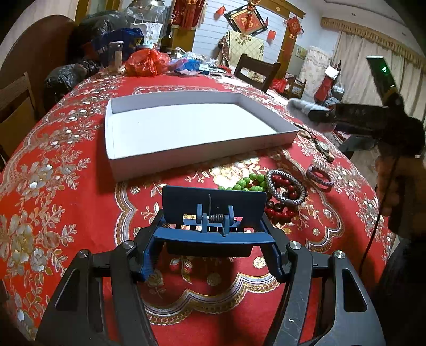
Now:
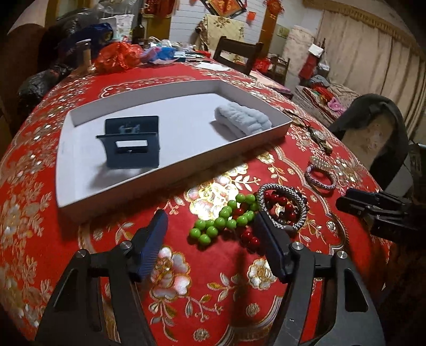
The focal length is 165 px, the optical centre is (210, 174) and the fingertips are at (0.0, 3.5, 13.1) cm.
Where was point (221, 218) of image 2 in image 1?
[238, 185]
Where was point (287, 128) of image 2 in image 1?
[295, 137]
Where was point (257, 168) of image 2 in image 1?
[266, 161]
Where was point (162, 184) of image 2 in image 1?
[191, 161]
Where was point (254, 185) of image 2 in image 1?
[263, 172]
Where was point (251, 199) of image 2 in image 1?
[261, 177]
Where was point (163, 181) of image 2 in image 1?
[192, 159]
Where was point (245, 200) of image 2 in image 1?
[257, 178]
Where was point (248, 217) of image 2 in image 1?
[258, 188]
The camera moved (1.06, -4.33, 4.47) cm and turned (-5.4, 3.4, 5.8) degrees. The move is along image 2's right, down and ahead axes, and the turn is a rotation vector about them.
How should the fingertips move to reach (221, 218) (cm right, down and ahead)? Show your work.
Match in image 1: (238, 185)
Lens distortion: small
Corrected for the turn = (238, 185) rotated by (5.4, -3.4, -5.8) degrees = (228, 167)
Parallax in y = 167 - 218 = -51 px
Pixels from centre = 167 - 174 = -7 px
Depth = (focal length * move down - pixels from centre * move ahead) / parallax = (165 * (-4.33) - (-7) * 4.47) / (-51) = (-714.45 - (-31.29)) / (-51) = -683.16 / (-51) = 13.4 cm
Right of the camera = (x - centre x) * depth / focal length = (221 - 210) * 13.4 / 165 = 0.9 cm
Down from the camera = (y - centre y) * depth / focal length = (218 - 174) * 13.4 / 165 = 3.6 cm
Offset = (right, down, depth) - fingertips = (0.9, 3.6, 13.4) - (0.0, 3.5, 13.1) = (0.9, 0.1, 0.3) cm
Between the fingers? yes
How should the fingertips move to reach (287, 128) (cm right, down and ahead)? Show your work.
Match in image 1: (295, 137)
Lens distortion: too large to triangulate
Depth ~ 25.6 cm
Right of the camera ~ 13.5 cm
Down from the camera ~ -7.9 cm
Offset = (right, down, depth) - fingertips = (13.5, -7.9, 25.6) - (0.0, 3.5, 13.1) = (13.5, -11.4, 12.5) cm
Between the fingers? no
